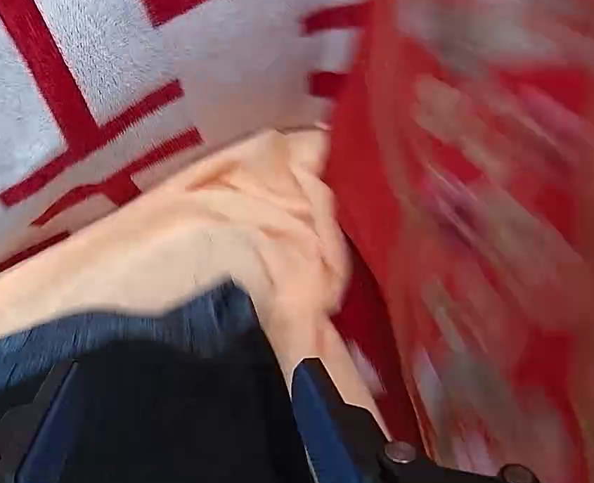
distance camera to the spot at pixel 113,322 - 0.213m
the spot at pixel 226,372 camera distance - 0.197m
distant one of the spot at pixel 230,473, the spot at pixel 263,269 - the spot at pixel 263,269
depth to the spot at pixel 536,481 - 0.074m
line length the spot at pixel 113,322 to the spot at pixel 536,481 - 0.206m
